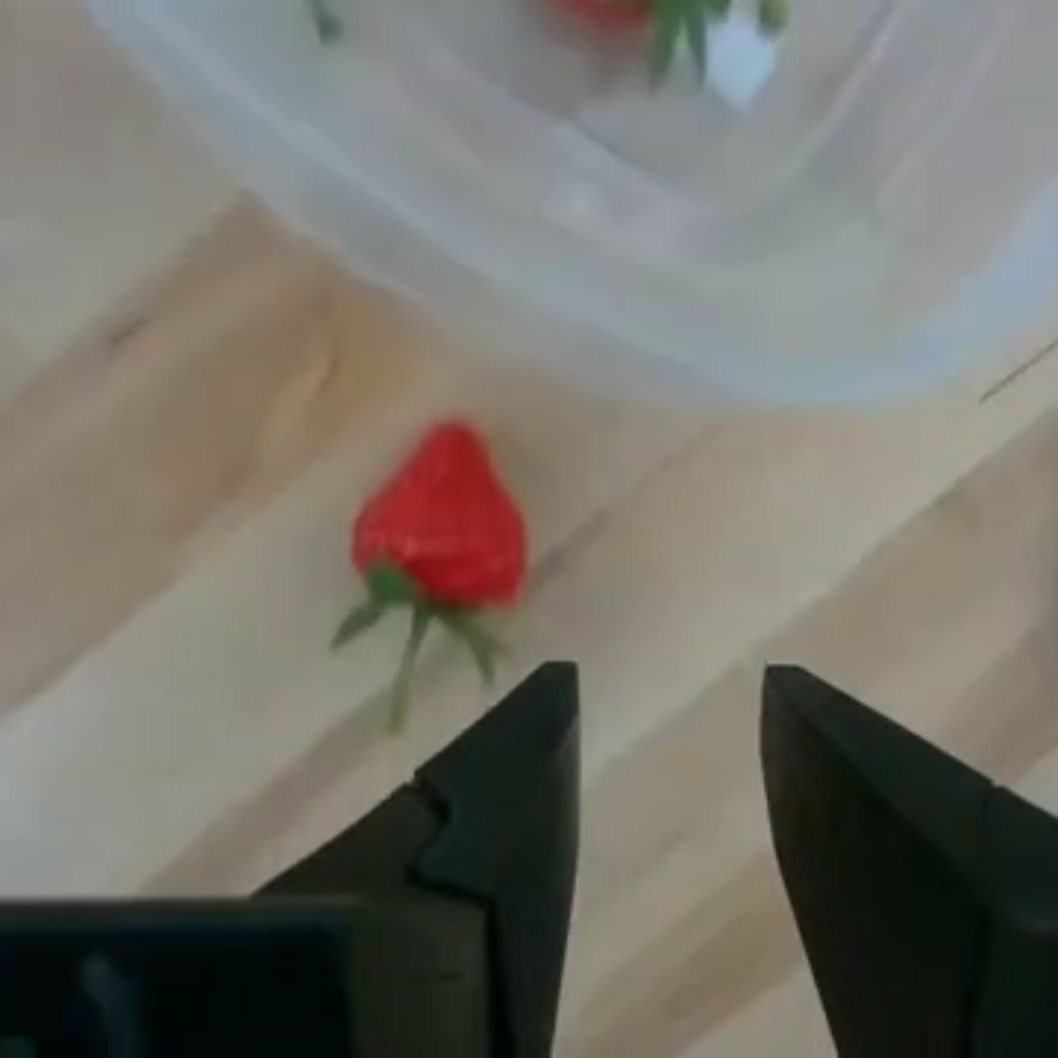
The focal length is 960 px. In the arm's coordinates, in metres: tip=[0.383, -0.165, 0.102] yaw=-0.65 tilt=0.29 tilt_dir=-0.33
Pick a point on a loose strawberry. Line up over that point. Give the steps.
Loose strawberry: pixel (439, 530)
Spot straight below the gripper: (494, 493)
Error right in the image ≈ -0.016 m
Error up in the image ≈ -0.002 m
Image right, in the arm's axes = (cos(yaw), sin(yaw)) = (cos(-0.65), sin(-0.65)) = (0.796, -0.605)
Image up, in the arm's axes = (-sin(yaw), cos(yaw)) = (0.605, 0.796)
Move = error right × image right + error up × image up = -0.016 × (0.796, -0.605) + (-0.002) × (0.605, 0.796) = (-0.014, 0.008) m
Goal = tip + move = (0.383, -0.165) + (-0.014, 0.008) = (0.369, -0.157) m
Length of the move = √((-0.014)² + 0.008²) = 0.016 m
Lined up already (within 0.02 m)? 0.016 < 0.02, so yes
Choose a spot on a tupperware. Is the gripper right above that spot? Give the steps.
Tupperware: pixel (756, 265)
Spot straight below the gripper: (494, 493)
Error right in the image ≈ 0.060 m
Error up in the image ≈ 0.050 m
Image right, in the arm's axes = (cos(yaw), sin(yaw)) = (cos(-0.65), sin(-0.65)) = (0.796, -0.605)
Image up, in the arm's axes = (-sin(yaw), cos(yaw)) = (0.605, 0.796)
Move = error right × image right + error up × image up = 0.060 × (0.796, -0.605) + 0.050 × (0.605, 0.796) = (0.078, 0.004) m
Goal = tip + move = (0.383, -0.165) + (0.078, 0.004) = (0.461, -0.161) m
Length of the move = √(0.078² + 0.004²) = 0.078 m
Lined up (within 0.02 m)? 0.078 ≥ 0.02, so no
